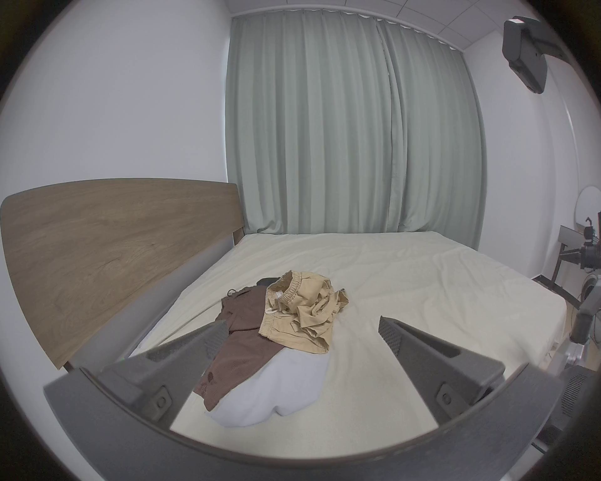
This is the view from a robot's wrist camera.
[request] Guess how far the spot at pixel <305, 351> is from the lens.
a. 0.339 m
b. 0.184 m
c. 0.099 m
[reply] a.
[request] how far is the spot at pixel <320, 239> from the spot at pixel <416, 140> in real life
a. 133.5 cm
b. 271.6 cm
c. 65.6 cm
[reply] a.
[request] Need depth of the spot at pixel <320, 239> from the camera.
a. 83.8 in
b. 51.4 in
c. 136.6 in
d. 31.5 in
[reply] b.
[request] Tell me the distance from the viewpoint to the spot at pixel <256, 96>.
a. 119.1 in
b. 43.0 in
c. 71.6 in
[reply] b.
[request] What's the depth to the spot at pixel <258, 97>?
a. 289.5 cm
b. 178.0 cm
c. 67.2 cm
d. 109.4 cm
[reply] d.
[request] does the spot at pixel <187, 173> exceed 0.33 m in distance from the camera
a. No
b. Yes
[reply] b.
